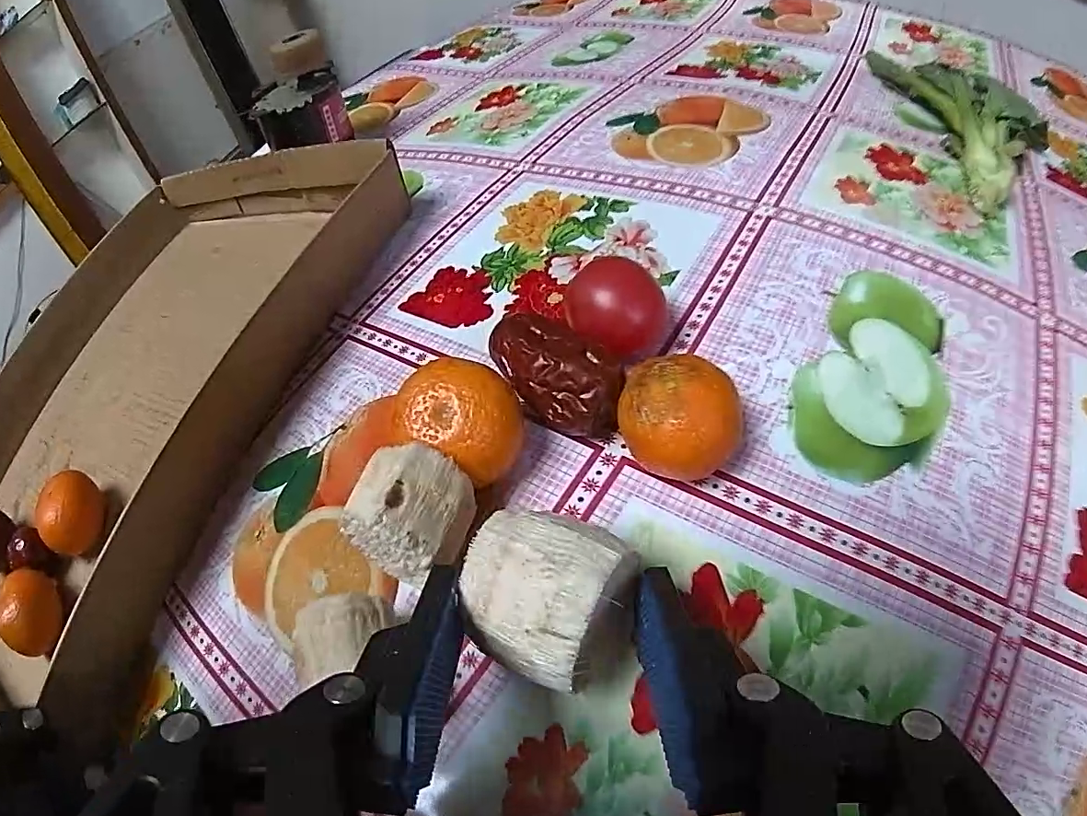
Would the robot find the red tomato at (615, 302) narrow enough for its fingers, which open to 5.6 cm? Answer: yes
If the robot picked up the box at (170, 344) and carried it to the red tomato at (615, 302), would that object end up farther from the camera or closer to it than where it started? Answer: closer
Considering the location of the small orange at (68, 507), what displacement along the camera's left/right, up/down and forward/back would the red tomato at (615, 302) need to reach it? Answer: left by 19.9 cm, down by 6.5 cm, back by 0.3 cm
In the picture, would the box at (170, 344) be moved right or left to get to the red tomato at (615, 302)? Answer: right
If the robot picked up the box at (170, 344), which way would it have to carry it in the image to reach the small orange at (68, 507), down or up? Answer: down
